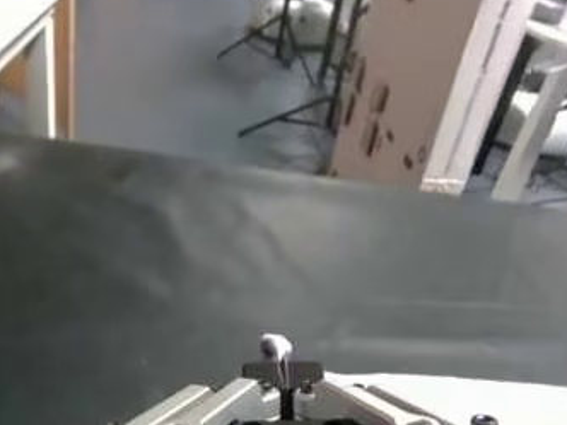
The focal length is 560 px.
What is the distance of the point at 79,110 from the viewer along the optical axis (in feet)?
7.69

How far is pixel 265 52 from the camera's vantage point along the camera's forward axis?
3.48 m

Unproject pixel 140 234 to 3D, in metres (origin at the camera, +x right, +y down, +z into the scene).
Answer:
(-0.096, 0.015, 0.372)

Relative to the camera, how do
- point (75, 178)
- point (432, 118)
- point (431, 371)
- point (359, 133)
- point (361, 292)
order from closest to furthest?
point (431, 371), point (361, 292), point (75, 178), point (432, 118), point (359, 133)

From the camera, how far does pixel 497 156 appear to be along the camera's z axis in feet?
8.98

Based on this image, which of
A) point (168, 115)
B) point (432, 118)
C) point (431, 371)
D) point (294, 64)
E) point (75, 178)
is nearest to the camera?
point (431, 371)

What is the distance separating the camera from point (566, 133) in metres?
2.78

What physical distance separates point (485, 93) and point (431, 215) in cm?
84.1

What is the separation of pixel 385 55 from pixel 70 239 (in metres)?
1.38

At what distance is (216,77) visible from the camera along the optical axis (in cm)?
297.4

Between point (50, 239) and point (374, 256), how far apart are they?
22.1 cm

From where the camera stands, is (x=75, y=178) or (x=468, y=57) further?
(x=468, y=57)

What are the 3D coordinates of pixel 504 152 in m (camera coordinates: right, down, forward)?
(1.078, -0.289, 2.798)

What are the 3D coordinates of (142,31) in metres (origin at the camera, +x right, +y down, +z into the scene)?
(-0.854, -1.088, 3.388)

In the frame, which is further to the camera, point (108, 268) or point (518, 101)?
point (518, 101)

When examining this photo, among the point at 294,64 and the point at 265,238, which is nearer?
the point at 265,238

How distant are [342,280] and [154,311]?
127 millimetres

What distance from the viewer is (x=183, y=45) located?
331.2 centimetres

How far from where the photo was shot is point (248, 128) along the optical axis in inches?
94.78

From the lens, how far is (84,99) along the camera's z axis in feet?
8.04

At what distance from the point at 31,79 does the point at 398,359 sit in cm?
86.8

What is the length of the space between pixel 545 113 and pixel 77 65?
2179mm

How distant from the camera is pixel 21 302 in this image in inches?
11.88
